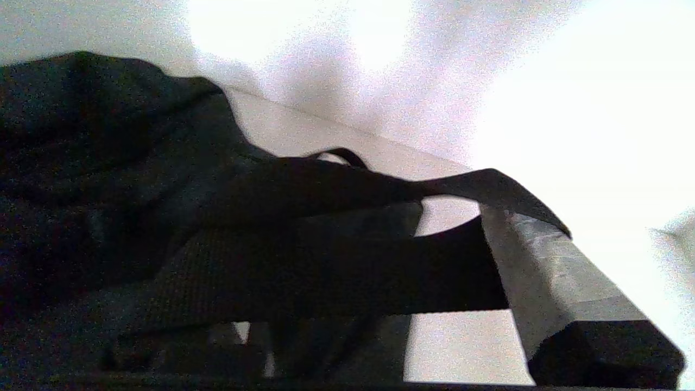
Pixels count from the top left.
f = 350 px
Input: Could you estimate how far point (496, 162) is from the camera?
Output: 49.0 cm
